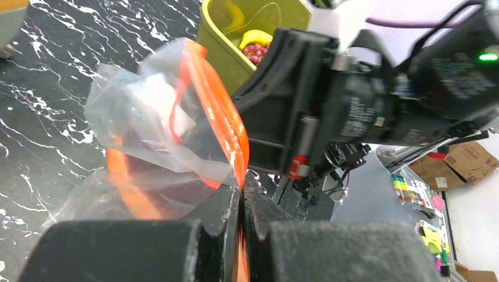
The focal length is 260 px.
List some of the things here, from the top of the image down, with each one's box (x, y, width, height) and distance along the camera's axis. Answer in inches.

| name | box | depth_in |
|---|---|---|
| olive green bin | [197, 0, 114, 95] | 23.5 |
| yellow banana | [221, 1, 24, 32] | 25.4 |
| brown cardboard box | [410, 141, 89, 51] | 95.8 |
| pink sticky note | [432, 196, 13, 14] | 32.3 |

